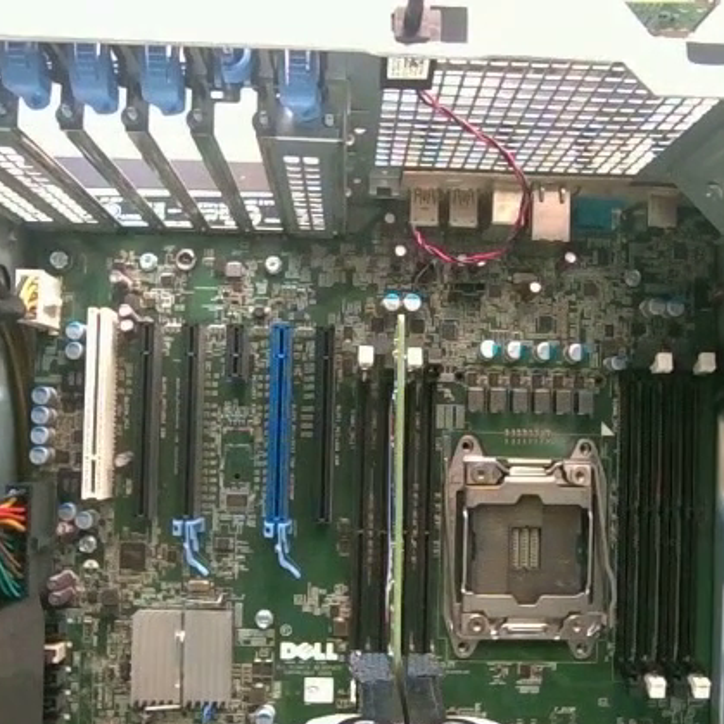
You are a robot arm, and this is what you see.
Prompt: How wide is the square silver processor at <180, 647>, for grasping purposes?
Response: About 45 millimeters.

